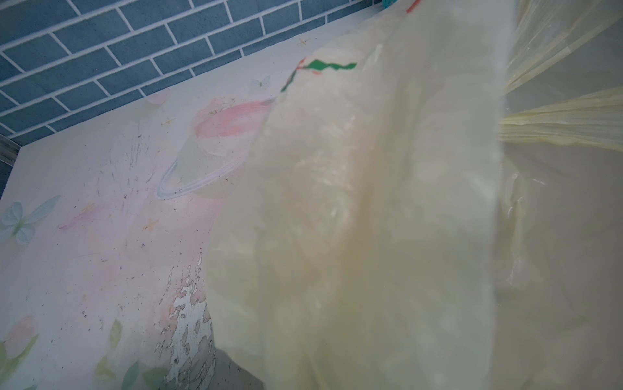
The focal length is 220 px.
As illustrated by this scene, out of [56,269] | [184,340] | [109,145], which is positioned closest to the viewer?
[184,340]

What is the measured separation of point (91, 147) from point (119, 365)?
0.395 m

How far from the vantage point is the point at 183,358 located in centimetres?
23.5

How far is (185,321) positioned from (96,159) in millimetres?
363

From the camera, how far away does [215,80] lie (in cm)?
46.7

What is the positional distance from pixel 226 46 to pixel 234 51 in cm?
1.8

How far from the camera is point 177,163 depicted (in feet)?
1.225

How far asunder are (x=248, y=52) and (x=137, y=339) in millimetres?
563

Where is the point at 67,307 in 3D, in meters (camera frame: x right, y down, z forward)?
(-0.308, 0.117, 0.281)

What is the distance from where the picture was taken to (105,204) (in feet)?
1.163

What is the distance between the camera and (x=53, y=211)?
1.188 ft

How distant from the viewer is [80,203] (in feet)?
1.186

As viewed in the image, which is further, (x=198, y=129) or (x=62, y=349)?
(x=198, y=129)

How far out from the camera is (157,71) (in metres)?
0.484

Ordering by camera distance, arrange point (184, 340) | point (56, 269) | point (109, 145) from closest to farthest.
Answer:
point (184, 340) → point (56, 269) → point (109, 145)

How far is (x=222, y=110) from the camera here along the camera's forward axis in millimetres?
418

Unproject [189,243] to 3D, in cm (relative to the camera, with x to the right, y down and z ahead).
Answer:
(-15.7, 4.3, 29.9)

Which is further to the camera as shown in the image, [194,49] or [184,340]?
[194,49]

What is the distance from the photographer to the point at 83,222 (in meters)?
0.343

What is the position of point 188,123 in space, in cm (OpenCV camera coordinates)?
(-22.3, -15.5, 41.8)

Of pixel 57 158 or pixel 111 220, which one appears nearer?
pixel 111 220

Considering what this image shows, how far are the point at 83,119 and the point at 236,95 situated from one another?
0.368 metres

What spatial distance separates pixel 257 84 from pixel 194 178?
0.220 metres
